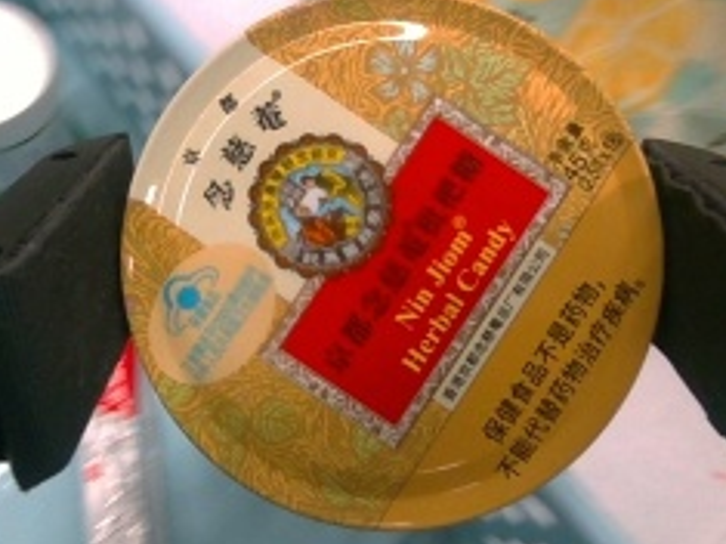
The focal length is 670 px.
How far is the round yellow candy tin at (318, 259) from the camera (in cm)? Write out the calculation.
True size ≈ 6.6 cm
Opposite edges: (122, 259), (659, 259)
Apparent size = 659 − 122 = 537 px
Distance = focal length × true size ÷ apparent size = 670 × 6.6 ÷ 537 = 8.2 cm
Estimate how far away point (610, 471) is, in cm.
22.0
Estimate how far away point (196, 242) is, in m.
0.081
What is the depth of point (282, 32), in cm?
8.0
